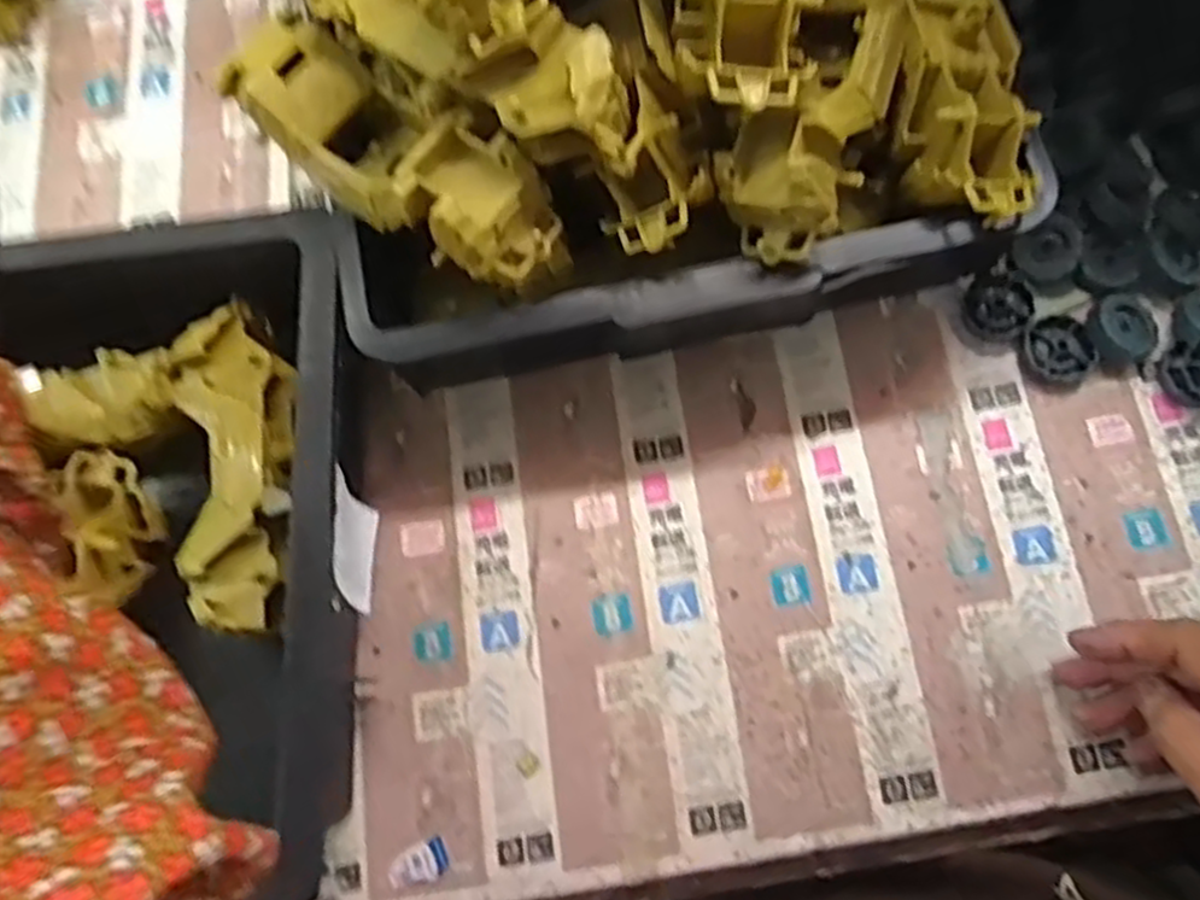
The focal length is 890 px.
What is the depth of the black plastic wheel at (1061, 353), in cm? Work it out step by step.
Edges: (1016, 352), (1096, 352)
Actual span ≈ 4.5 cm
Span in pixels = 1096 - 1016 = 80 px
Distance = focal length * actual span / span in pixels = 890 * 4.5 / 80 = 50.1 cm
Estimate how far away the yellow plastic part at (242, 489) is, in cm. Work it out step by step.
Edges: (235, 301), (252, 634)
Actual span ≈ 16.7 cm
Span in pixels = sqrt((252 - 235)^2 + (634 - 301)^2) = 333 px
Distance = focal length * actual span / span in pixels = 890 * 16.7 / 333 = 44.6 cm
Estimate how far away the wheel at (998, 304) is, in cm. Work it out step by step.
Edges: (960, 308), (1036, 308)
Actual span ≈ 4.3 cm
Span in pixels = 1036 - 960 = 76 px
Distance = focal length * actual span / span in pixels = 890 * 4.3 / 76 = 50.4 cm
